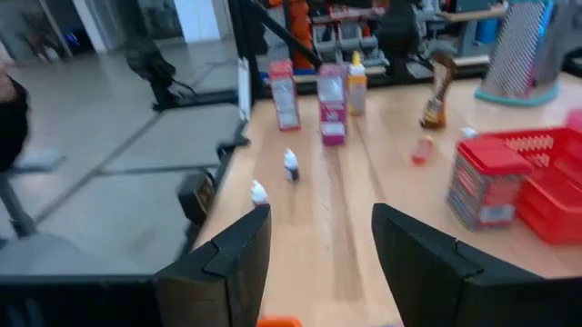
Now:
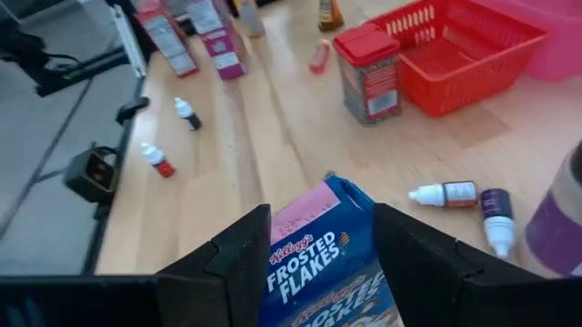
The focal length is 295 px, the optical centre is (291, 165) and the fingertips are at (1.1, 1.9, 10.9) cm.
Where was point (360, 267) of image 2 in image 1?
out of view
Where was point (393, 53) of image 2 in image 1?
[523, 172]
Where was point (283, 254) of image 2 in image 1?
out of view
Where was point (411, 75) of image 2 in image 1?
[531, 197]
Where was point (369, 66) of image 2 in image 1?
[497, 177]
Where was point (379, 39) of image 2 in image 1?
[509, 155]
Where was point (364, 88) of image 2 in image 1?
[484, 195]
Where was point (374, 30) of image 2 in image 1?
[502, 145]
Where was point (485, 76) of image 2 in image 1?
out of view
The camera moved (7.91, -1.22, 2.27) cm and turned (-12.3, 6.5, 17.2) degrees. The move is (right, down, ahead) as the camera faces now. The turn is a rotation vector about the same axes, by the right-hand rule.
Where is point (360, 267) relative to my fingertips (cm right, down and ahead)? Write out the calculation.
Same point in image 1: out of view, so can't triangulate
Depth by eye ≈ 9.9 cm
Right of the camera = (x - centre x) × depth / focal length = (360 - 291) × 9.9 / 295 = 2.3 cm
Down from the camera = (y - centre y) × depth / focal length = (267 - 165) × 9.9 / 295 = 3.4 cm
From the fingertips = (right, down, depth) - fingertips = (2.3, 3.4, 9.9) - (1.1, 1.9, 10.9) = (1.2, 1.5, -1.0) cm
Between the fingers? maybe
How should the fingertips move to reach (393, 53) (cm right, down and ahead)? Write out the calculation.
Same point in image 1: (523, 172)
Lens distortion: small
Corrected for the turn = (523, 172) rotated by (12.3, -6.5, -17.2) degrees = (465, 48)
Shift in x = 465 - 393 = 72 px
Pixels from centre = 465 - 291 = 174 px
Depth = (focal length × move right - pixels from centre × move ahead) / shift = (295 × 7.91 - 174 × 2.27) / 72 = (2333.45 - 394.98) / 72 = 1938.47 / 72 = 26.9 cm
Right of the camera ≈ 9.3 cm
Down from the camera ≈ -10.4 cm
From the fingertips = (right, down, depth) - fingertips = (9.3, -10.4, 26.9) - (1.1, 1.9, 10.9) = (8.2, -12.3, 16.0) cm
Between the fingers? no
